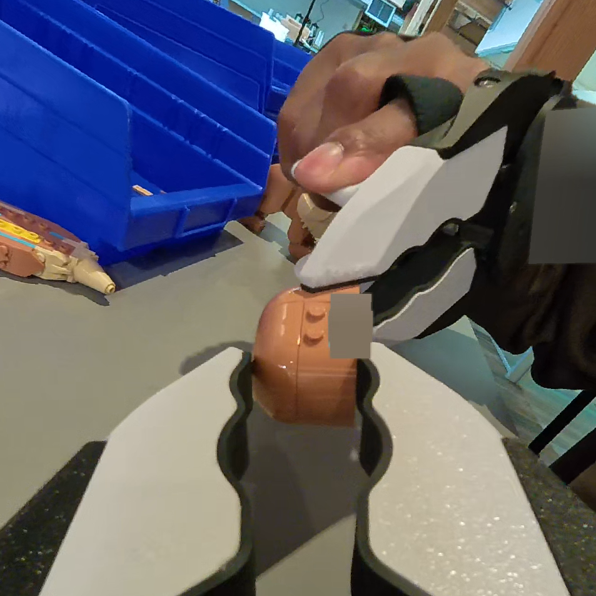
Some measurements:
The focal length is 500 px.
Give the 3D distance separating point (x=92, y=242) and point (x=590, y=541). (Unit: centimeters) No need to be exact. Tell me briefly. Going straight from point (x=92, y=242) to point (x=590, y=541) covers 30 centimeters.
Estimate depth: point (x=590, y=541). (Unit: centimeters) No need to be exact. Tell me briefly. The distance from the camera to point (x=590, y=541) is 7 centimeters.
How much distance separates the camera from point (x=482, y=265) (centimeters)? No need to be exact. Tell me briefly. The distance from the camera to point (x=482, y=265) is 22 centimeters.
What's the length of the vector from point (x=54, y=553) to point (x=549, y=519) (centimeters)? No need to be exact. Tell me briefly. Point (x=54, y=553) and point (x=549, y=519) are 7 centimeters apart.
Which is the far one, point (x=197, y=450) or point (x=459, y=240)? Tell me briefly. Of the pair point (x=197, y=450) and point (x=459, y=240), the one farther out is point (x=459, y=240).
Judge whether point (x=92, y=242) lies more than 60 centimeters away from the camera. no
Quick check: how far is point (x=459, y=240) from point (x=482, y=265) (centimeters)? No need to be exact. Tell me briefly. The direct distance between point (x=459, y=240) and point (x=482, y=265) works out to 3 centimeters.
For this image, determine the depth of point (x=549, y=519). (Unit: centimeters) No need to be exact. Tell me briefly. The estimated depth of point (x=549, y=519) from the camera is 7 centimeters.
